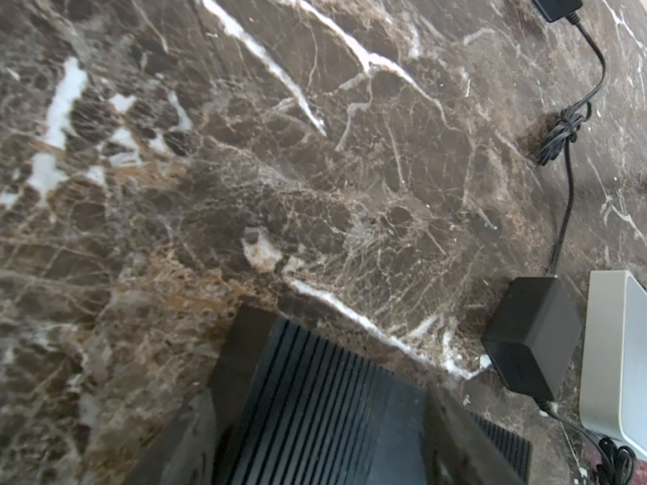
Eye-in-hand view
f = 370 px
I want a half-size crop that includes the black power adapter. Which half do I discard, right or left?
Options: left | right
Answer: left
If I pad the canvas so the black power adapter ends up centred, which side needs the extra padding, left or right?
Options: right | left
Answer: right
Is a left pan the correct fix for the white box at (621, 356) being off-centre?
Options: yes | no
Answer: no
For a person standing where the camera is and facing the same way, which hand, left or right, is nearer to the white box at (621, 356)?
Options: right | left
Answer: right
